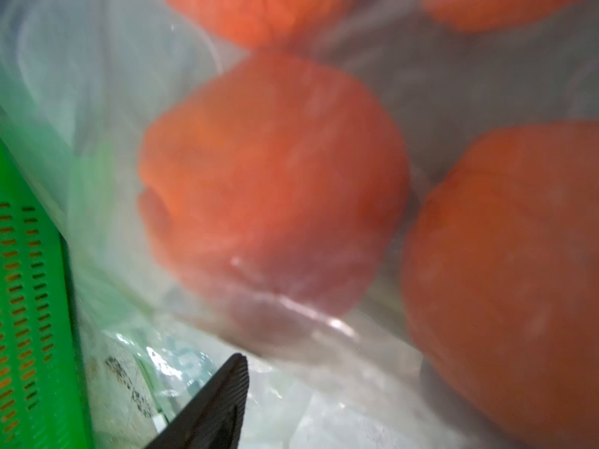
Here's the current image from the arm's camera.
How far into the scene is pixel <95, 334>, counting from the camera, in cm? ~21.0 cm
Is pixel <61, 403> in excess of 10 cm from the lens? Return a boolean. true
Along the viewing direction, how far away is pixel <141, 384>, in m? ~0.193 m
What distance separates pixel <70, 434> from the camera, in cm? ~21.7 cm
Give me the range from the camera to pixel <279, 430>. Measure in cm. ~13.9 cm
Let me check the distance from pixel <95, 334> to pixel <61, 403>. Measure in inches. ~2.0 in
